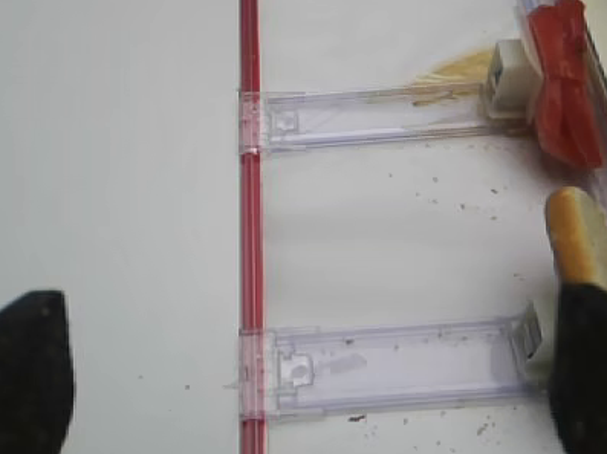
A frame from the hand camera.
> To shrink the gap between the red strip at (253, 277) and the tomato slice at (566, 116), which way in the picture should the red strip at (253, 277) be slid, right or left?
right
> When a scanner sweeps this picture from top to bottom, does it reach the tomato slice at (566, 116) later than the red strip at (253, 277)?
no
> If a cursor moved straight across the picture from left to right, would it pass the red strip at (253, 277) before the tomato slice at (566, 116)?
yes
